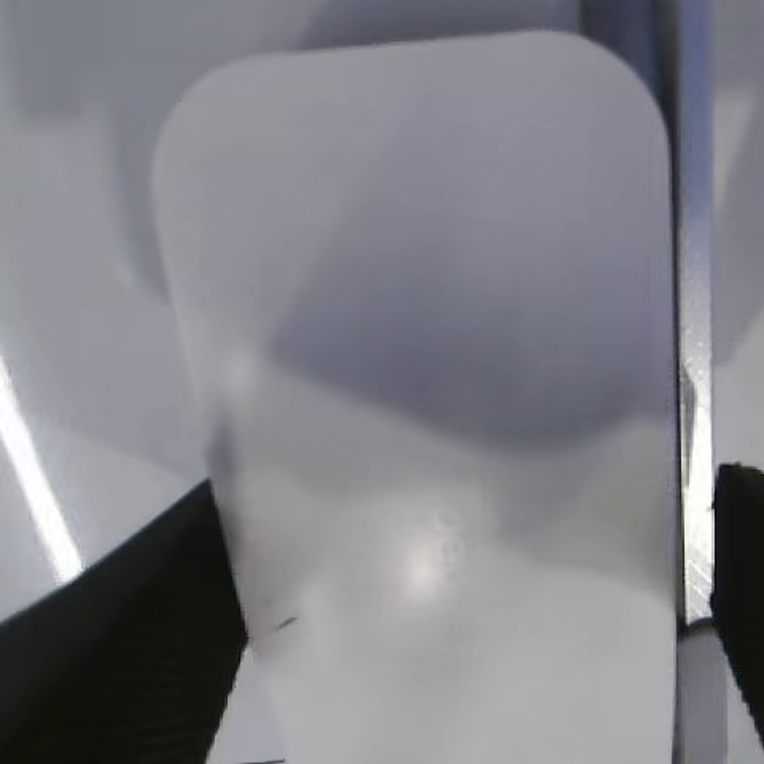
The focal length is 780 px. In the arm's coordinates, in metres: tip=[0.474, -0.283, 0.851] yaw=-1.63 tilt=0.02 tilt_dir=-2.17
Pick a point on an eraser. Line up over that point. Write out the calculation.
Eraser: at (425, 352)
Spot straight below the gripper: (483, 516)
Error right in the image ≈ -0.008 m
Error up in the image ≈ 0.034 m
Image right, in the arm's axes = (cos(yaw), sin(yaw)) = (cos(-1.63), sin(-1.63)) = (-0.059, -0.998)
Image up, in the arm's axes = (-sin(yaw), cos(yaw)) = (0.998, -0.059)
Move = error right * image right + error up * image up = -0.008 * (-0.059, -0.998) + 0.034 * (0.998, -0.059) = (0.034, 0.006) m
New position = tip + move = (0.474, -0.283) + (0.034, 0.006) = (0.508, -0.277) m
Distance to move = sqrt(0.034^2 + 0.006^2) = 0.035 m
Lined up before the move (within 0.02 m)? 0.035 >= 0.02, so no
